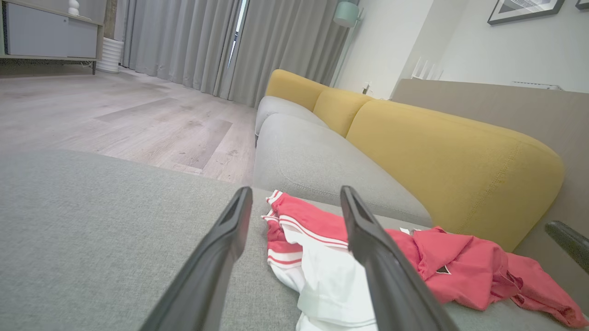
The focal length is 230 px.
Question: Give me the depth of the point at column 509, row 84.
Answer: The depth is 114.5 cm.

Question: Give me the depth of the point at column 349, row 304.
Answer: The depth is 22.2 cm.

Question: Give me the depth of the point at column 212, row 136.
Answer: The depth is 171.4 cm.

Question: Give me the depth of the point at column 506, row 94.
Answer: The depth is 94.1 cm.

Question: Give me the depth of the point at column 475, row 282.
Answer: The depth is 30.5 cm.

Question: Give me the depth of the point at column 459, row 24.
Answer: The depth is 158.0 cm.

